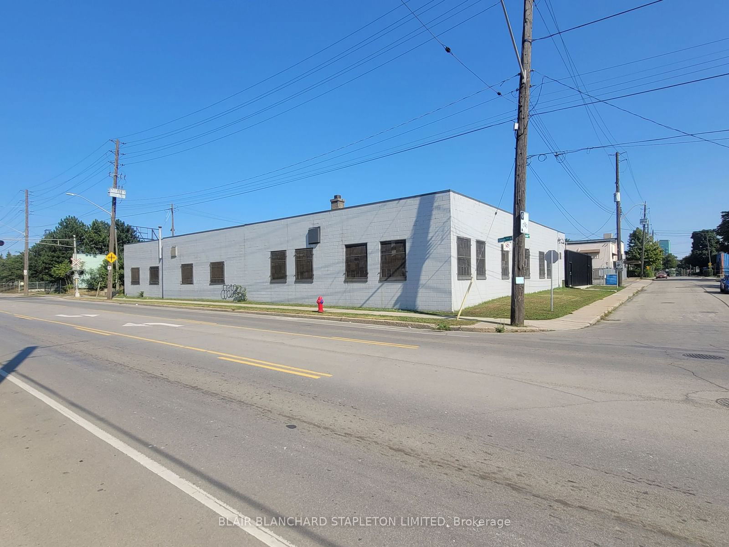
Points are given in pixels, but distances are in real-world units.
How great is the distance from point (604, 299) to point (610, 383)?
24503 mm

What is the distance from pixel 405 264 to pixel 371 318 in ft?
15.9

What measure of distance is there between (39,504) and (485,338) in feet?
37.1

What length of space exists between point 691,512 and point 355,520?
2594 mm

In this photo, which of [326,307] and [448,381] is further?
[326,307]

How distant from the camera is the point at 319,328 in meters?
15.3

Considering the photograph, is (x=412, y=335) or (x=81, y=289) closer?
(x=412, y=335)

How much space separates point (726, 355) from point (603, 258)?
211 feet

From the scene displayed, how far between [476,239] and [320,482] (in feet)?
66.8

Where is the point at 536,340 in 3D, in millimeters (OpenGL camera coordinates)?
(4907, -1922, -12219)

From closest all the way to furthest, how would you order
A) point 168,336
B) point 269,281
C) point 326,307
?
1. point 168,336
2. point 326,307
3. point 269,281

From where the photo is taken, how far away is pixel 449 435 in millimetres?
4902

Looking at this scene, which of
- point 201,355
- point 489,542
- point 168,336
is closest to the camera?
point 489,542

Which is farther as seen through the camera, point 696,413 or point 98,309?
point 98,309

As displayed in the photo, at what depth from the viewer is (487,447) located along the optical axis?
14.9ft

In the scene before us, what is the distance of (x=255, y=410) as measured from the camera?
5887mm

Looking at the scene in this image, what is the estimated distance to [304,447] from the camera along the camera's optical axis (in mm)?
4621

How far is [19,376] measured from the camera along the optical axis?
8.32 m

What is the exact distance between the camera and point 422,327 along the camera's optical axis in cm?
1566

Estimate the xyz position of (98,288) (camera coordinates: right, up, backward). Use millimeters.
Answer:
(-30197, -1679, -48438)

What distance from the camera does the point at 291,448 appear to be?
461 cm

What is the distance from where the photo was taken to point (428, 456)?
434 cm

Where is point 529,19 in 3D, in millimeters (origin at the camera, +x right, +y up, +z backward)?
(5649, 8687, -14609)
